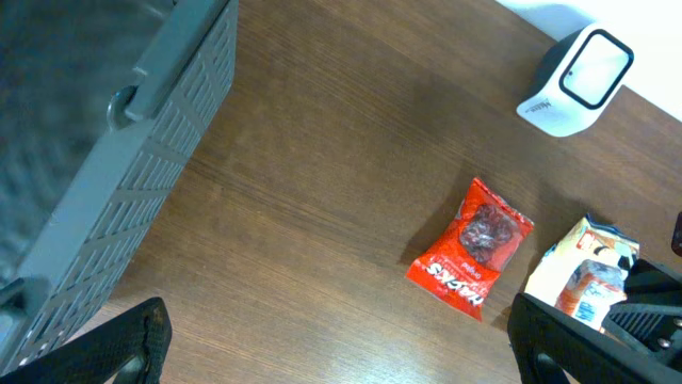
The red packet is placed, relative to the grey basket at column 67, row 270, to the right in this shot.
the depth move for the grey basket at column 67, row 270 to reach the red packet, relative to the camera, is farther
